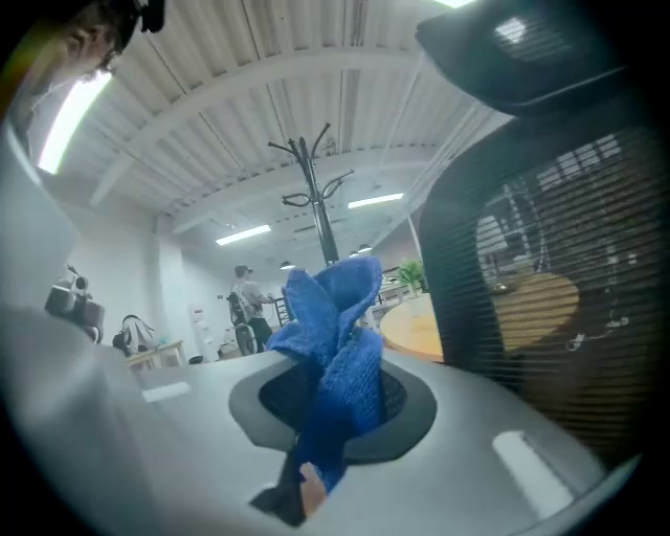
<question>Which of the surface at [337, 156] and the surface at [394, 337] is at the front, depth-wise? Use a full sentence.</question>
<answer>Comparing the surface at [337, 156] with the surface at [394, 337], the nearer to the camera is the surface at [394, 337].</answer>
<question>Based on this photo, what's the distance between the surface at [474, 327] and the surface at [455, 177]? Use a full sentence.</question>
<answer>The Euclidean distance from the surface at [474, 327] to the surface at [455, 177] measures 11.8 cm.</answer>
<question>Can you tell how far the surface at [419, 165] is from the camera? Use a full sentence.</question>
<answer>Measured from the camera, the surface at [419, 165] is 239.5 cm away.</answer>
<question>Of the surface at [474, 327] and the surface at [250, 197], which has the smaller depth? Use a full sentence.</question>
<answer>Checking the surface at [474, 327] against the surface at [250, 197], the one with less depth is the surface at [474, 327].</answer>
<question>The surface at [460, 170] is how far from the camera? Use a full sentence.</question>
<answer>Looking through the camera, the surface at [460, 170] is about 9.7 cm away.</answer>
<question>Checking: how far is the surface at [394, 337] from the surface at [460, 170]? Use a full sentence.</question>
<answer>From the surface at [394, 337] to the surface at [460, 170] it is 60.2 cm.</answer>
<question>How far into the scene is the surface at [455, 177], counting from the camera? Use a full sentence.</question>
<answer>Relative to the camera, the surface at [455, 177] sits at a depth of 10.1 cm.</answer>
